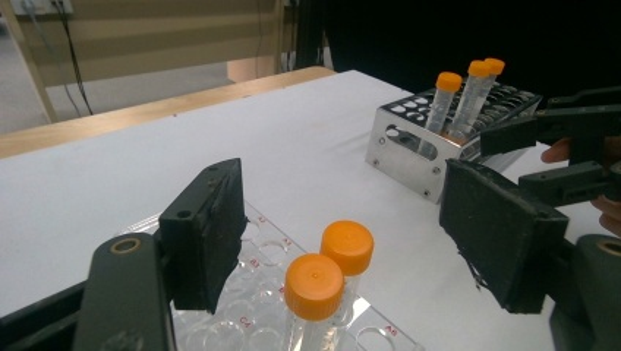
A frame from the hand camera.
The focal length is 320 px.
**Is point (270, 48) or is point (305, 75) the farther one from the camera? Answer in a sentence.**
Of point (270, 48) and point (305, 75), the more distant from the viewpoint is point (270, 48).

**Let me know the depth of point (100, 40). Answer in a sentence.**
The camera depth at point (100, 40) is 1.312 metres.

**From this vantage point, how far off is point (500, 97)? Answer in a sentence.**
Point (500, 97) has a depth from the camera of 0.413 metres.

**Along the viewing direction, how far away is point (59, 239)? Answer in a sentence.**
In this image, the depth of point (59, 239) is roughly 0.259 metres.

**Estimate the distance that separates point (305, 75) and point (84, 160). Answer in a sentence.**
The vector from point (305, 75) to point (84, 160) has a length of 0.460 metres.

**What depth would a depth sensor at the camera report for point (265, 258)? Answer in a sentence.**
Point (265, 258) sits 0.181 metres from the camera.

